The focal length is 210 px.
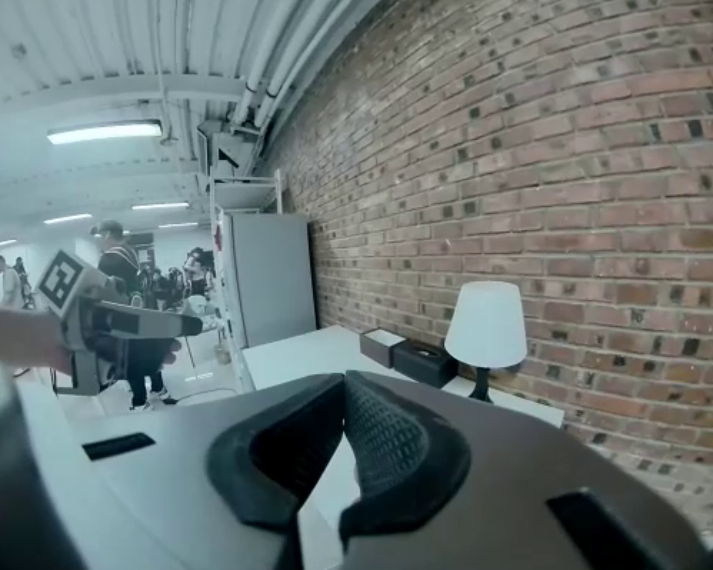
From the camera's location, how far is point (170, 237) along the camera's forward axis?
129.63 inches

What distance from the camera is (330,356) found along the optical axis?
0.976 metres

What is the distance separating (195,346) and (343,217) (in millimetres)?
2966

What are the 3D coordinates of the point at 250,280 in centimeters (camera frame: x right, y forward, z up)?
(-63.4, 121.5, 1.9)

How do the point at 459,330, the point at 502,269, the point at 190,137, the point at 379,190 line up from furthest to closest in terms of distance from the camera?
the point at 190,137 → the point at 379,190 → the point at 502,269 → the point at 459,330

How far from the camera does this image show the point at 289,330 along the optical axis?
4.575 ft

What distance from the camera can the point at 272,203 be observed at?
2233 mm

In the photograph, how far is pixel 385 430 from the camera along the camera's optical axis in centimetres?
7.2

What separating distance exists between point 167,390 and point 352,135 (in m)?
2.738

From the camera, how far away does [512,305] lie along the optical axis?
1.439 feet

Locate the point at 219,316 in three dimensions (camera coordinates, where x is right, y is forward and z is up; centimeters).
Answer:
(-174.6, 247.9, -43.0)

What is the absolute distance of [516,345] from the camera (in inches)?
17.08

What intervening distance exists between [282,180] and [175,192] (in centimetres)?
352.9

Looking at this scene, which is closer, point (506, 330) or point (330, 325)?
point (506, 330)

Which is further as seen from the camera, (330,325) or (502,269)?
(330,325)

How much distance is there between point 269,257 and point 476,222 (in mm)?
1134

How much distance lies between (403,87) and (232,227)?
1129mm

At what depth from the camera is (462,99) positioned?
507mm

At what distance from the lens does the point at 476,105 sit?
482 millimetres

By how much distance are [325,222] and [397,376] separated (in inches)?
39.28

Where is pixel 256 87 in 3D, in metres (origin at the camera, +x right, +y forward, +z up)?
(-0.732, 1.113, 1.430)

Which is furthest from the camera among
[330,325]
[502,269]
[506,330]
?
[330,325]

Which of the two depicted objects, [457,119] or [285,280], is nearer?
[457,119]
